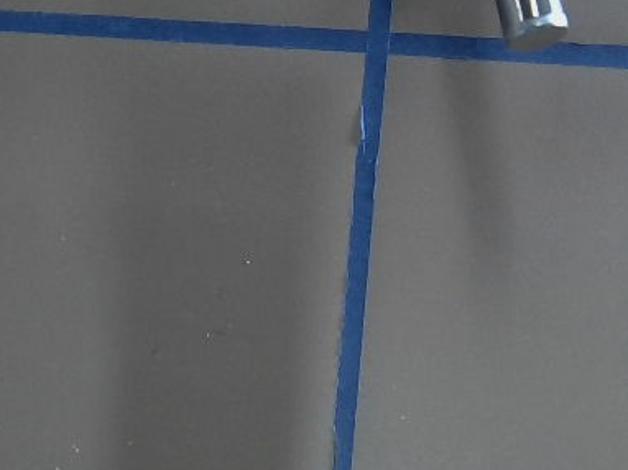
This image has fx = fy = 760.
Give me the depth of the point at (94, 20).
About 36.2 centimeters.
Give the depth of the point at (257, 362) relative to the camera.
About 35.6 centimeters.
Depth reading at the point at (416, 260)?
About 34.5 centimeters.
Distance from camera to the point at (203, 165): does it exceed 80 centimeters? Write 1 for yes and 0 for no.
0
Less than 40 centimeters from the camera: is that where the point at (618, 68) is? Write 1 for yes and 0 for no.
1
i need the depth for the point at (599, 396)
About 33.6 centimeters.
